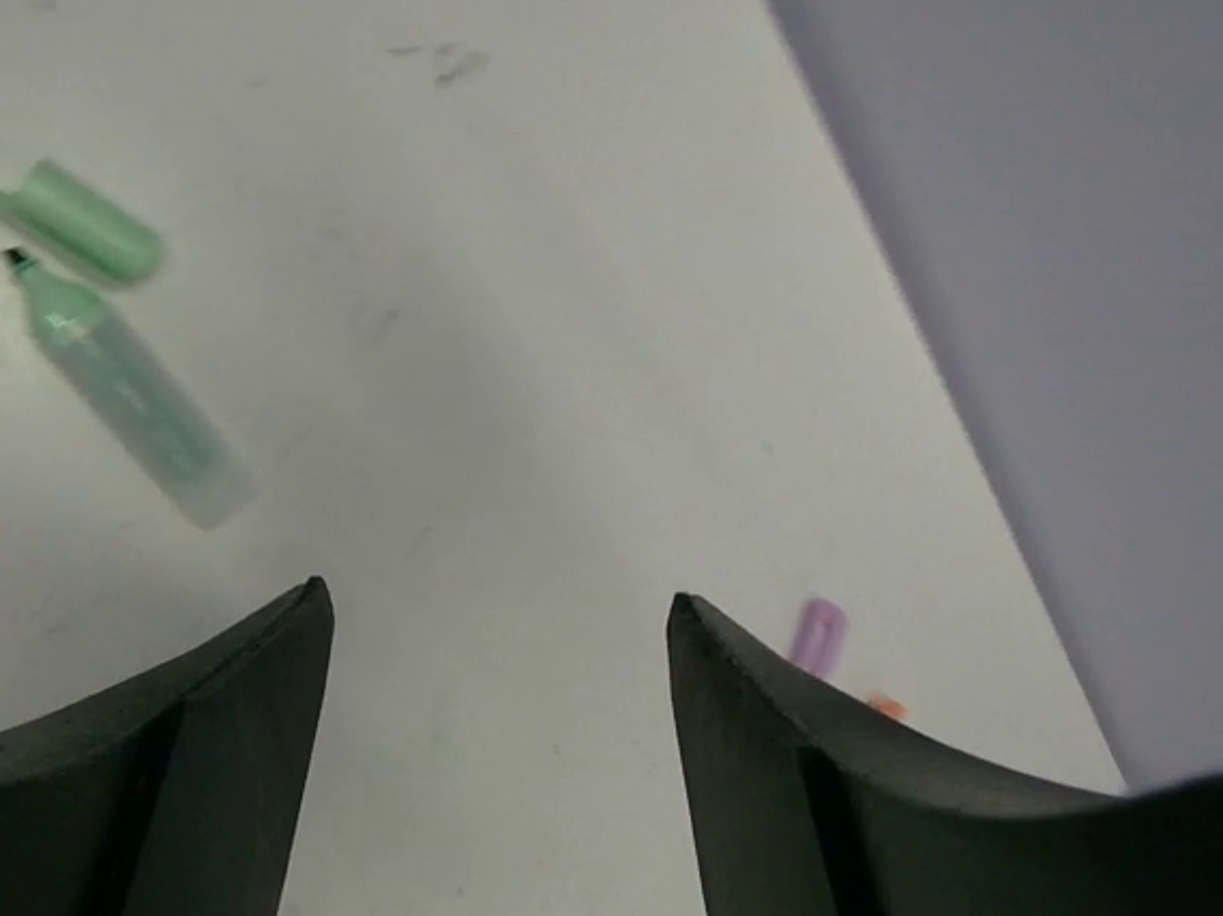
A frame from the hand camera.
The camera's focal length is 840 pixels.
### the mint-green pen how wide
1.0 in.

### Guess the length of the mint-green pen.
4.1 in.

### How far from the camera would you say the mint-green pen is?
10.3 in.

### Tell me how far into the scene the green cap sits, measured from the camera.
9.6 in.

